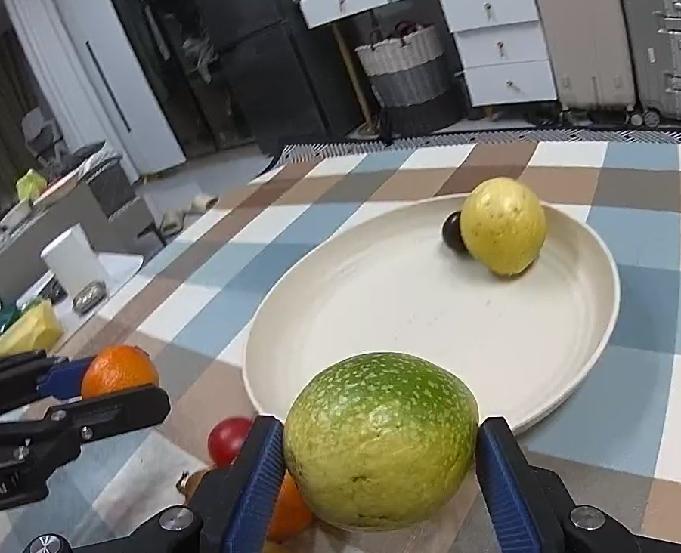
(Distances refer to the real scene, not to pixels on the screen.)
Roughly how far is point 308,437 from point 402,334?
15.3 centimetres

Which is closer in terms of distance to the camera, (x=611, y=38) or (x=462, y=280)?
(x=462, y=280)

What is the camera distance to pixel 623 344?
19.0 cm

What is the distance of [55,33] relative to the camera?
2.885 meters

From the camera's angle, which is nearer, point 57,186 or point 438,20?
point 57,186

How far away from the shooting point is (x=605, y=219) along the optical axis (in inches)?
10.76

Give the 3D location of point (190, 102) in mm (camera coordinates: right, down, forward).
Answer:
(-1031, -1196, 2902)

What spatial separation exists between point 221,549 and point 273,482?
1.38 inches

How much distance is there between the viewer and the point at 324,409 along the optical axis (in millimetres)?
108

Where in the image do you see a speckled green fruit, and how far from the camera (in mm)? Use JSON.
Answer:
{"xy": [379, 440], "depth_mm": 99}

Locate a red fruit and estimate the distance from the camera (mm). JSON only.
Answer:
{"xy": [228, 438], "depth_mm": 204}

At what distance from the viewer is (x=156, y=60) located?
277.7cm

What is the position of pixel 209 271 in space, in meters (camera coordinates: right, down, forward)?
(-0.124, -0.006, 0.430)

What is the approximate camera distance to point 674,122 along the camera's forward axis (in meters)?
1.332

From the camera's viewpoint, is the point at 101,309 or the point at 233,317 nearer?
the point at 233,317

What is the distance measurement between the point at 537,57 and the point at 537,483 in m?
1.890

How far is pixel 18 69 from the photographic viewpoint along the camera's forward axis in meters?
3.218

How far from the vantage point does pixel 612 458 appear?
150mm

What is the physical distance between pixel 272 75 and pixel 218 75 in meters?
0.584
